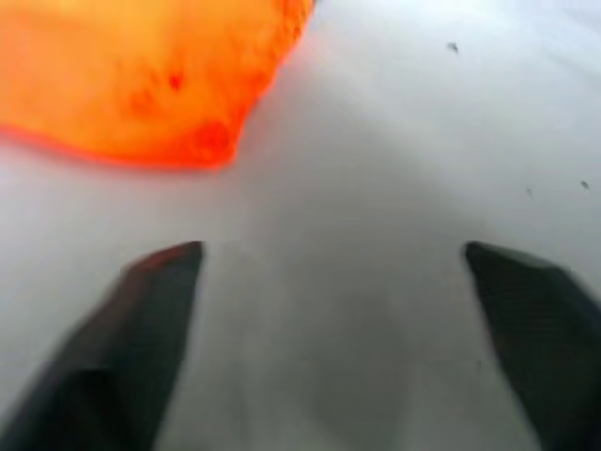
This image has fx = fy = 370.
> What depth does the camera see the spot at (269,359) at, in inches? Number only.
3.6
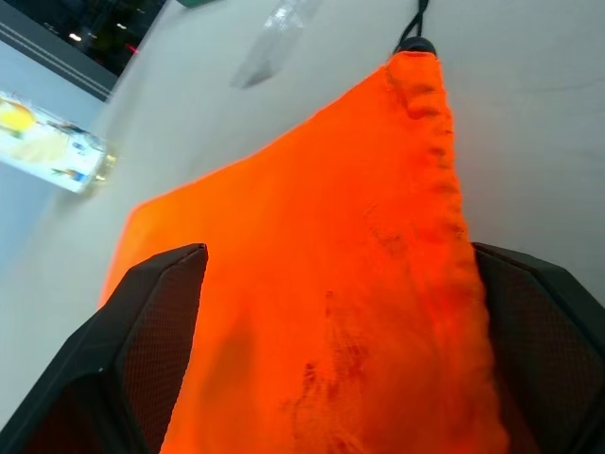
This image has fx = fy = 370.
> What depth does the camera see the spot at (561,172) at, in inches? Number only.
3.6
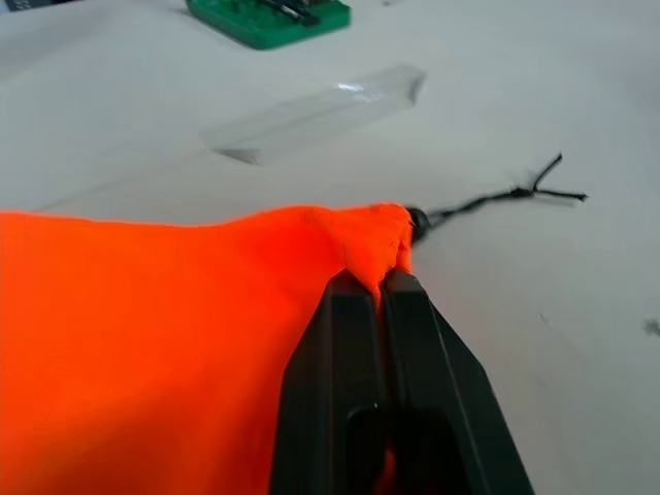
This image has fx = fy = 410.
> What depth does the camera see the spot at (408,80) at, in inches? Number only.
11.5
